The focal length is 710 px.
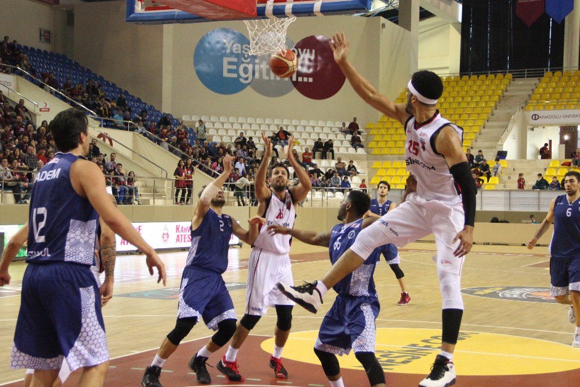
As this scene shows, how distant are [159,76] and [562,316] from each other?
75.0 ft

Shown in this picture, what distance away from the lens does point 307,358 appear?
7.28 m

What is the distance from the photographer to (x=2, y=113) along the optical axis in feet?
67.3

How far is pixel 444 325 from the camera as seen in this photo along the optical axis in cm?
462

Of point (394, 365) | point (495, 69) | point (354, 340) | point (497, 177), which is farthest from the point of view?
point (495, 69)

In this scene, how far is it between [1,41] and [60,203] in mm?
26441

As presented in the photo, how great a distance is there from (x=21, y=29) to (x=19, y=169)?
14.7m

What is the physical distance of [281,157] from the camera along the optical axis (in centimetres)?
2823

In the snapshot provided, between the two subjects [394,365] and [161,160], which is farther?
[161,160]

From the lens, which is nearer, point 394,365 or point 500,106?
point 394,365

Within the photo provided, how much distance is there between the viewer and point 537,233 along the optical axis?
29.2 ft

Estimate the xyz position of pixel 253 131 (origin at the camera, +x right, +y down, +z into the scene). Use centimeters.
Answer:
(-156, -260, 3002)

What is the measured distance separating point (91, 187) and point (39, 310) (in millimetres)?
718

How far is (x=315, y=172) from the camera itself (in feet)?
87.7

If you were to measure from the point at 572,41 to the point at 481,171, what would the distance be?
10986 mm

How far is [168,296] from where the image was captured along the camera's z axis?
38.9 ft

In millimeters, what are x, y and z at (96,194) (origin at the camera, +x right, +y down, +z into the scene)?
(-1011, 6, 3713)

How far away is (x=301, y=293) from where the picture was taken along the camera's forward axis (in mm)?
4966

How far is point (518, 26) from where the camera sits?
38787mm

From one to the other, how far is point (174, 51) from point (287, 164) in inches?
336

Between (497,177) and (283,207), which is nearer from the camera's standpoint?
(283,207)

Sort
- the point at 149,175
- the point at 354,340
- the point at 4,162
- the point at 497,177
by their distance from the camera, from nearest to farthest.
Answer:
the point at 354,340 → the point at 4,162 → the point at 149,175 → the point at 497,177

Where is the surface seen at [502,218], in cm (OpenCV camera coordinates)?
(779, 91, 2625)
